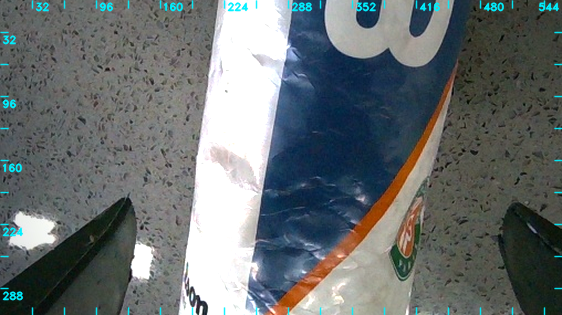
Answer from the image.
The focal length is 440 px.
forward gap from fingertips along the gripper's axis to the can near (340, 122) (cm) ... 0.8
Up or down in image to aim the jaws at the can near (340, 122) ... up
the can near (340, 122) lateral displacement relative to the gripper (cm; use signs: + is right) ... 0.7
